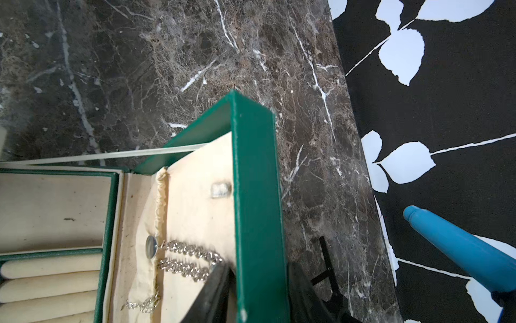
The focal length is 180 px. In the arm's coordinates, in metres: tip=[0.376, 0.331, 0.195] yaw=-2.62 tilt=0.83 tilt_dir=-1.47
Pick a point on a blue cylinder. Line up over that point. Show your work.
Blue cylinder: pixel (460, 249)
Spot straight below the gripper: (256, 269)
Error right in the image ≈ 0.224 m
Error up in the image ≈ 0.000 m
Image right, in the arm's axes = (cos(yaw), sin(yaw)) = (cos(-2.62), sin(-2.62)) = (-0.867, -0.498)
Image up, in the arm's axes = (-sin(yaw), cos(yaw)) = (0.498, -0.867)
Move = error right · image right + error up · image up = 0.224 · (-0.867, -0.498) + 0.000 · (0.498, -0.867) = (-0.194, -0.112) m
New position = tip + move = (0.376, 0.331) + (-0.194, -0.112) = (0.182, 0.219) m
Distance to move = √((-0.194)² + (-0.112)²) = 0.224 m
Lined up before the move (within 0.02 m)? 0.224 ≥ 0.02, so no
